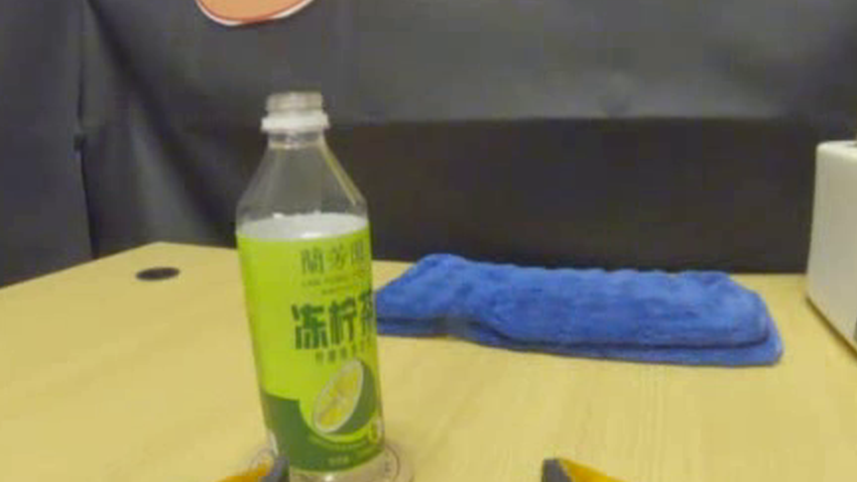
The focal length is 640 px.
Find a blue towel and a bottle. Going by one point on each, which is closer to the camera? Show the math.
Blue towel: at (641, 316), depth ~ 44.5 cm
Bottle: at (306, 231), depth ~ 25.1 cm
Comparison: 25.1 < 44.5
Closer: bottle
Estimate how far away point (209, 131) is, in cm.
87.0
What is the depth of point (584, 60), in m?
0.62
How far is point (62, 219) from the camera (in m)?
0.98
